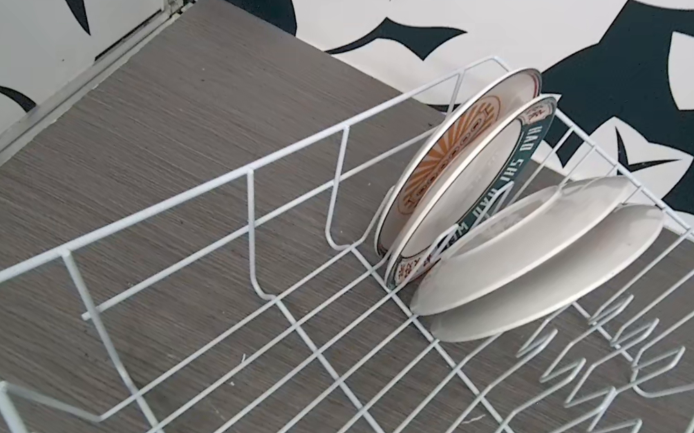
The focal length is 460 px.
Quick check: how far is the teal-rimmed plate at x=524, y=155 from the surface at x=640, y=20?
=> 0.22 m
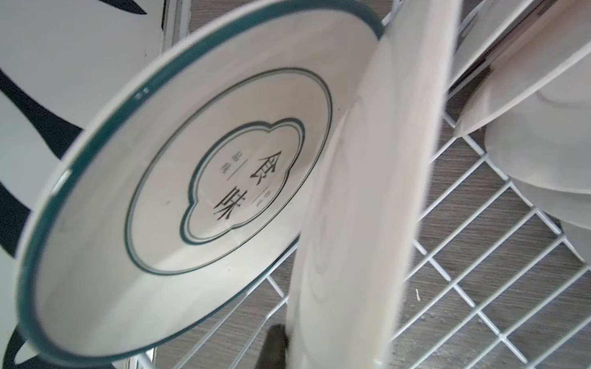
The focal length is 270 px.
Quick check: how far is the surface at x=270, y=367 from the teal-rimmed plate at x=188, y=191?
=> 0.07 m
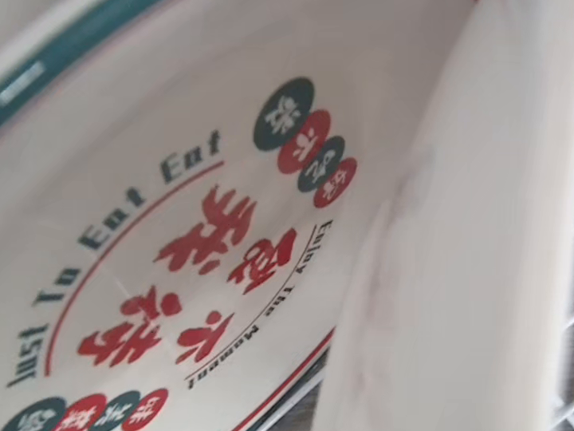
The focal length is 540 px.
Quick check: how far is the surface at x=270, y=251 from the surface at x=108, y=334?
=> 0.05 m
